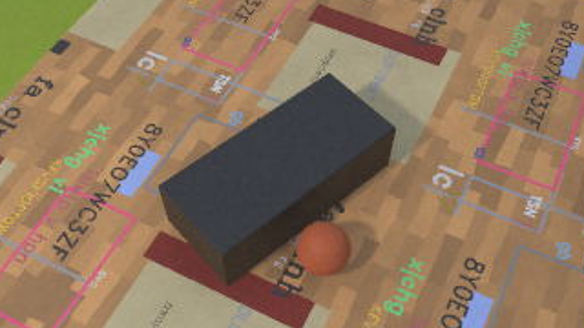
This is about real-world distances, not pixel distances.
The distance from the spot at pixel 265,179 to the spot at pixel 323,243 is 6.2 centimeters.
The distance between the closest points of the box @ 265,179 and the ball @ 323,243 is 1.0 centimeters.
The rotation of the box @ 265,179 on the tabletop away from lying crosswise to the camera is 41°.
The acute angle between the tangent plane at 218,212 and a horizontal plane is 0°.
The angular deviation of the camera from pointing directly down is 35°.
